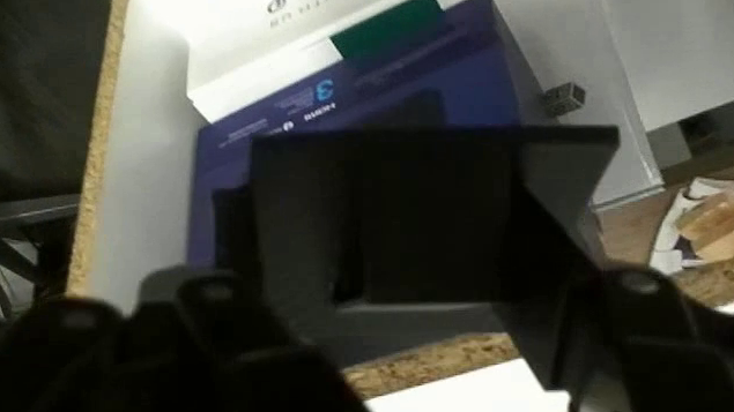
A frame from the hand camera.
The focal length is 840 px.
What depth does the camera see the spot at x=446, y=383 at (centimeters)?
24.8
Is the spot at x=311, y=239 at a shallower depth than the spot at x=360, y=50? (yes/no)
yes
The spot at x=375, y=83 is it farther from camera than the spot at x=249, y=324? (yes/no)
yes
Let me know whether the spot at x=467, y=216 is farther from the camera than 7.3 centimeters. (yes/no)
yes
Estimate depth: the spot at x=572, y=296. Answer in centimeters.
14.0
